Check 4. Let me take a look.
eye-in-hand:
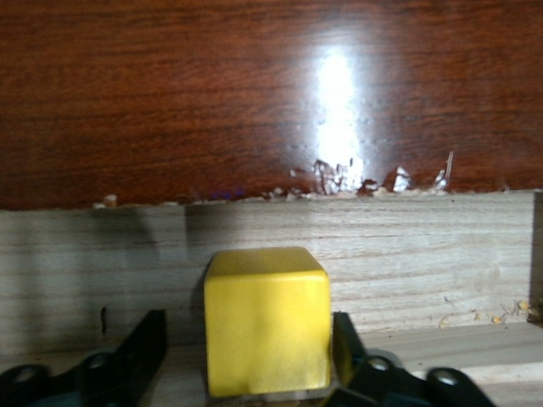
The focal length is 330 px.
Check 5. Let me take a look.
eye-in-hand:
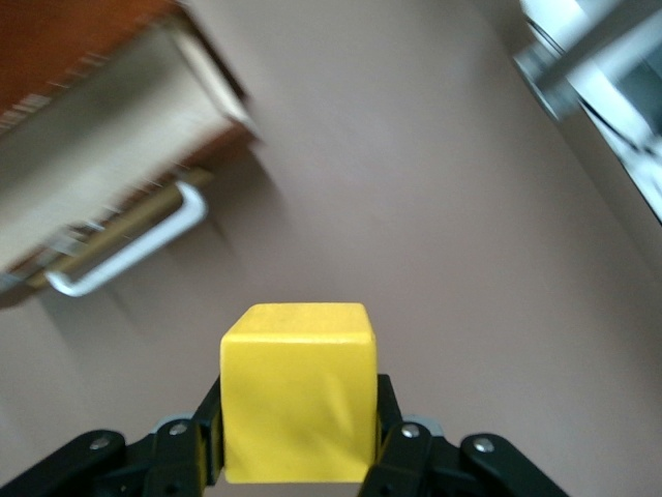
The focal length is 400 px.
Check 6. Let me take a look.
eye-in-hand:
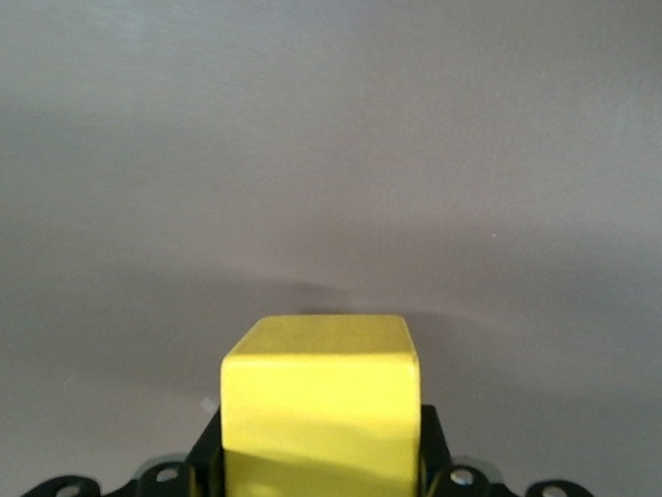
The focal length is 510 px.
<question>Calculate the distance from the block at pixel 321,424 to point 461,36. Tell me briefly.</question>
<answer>Somewhere around 143 millimeters.</answer>
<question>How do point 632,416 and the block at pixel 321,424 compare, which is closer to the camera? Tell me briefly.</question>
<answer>Looks like the block at pixel 321,424.</answer>
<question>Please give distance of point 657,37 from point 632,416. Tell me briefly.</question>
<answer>My estimate is 153 millimeters.</answer>
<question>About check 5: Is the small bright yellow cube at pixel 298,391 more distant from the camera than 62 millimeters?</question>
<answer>Yes</answer>
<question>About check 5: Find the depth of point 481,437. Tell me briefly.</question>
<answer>Estimated at 110 millimeters.</answer>
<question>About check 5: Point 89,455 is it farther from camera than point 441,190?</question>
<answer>No</answer>
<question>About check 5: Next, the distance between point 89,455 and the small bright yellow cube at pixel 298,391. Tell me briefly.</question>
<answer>Best guess: 59 millimeters.</answer>
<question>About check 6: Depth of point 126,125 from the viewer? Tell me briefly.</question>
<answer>Depth: 201 millimeters.</answer>
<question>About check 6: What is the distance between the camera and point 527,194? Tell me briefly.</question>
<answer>Maybe 193 millimeters.</answer>
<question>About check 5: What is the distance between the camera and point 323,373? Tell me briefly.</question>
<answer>Looks like 130 millimeters.</answer>
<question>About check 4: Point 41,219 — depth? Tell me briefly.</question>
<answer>That's 162 millimeters.</answer>
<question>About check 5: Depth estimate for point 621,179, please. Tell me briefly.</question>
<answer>Roughly 508 millimeters.</answer>
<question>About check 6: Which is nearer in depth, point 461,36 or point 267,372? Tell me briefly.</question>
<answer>Going with point 267,372.</answer>
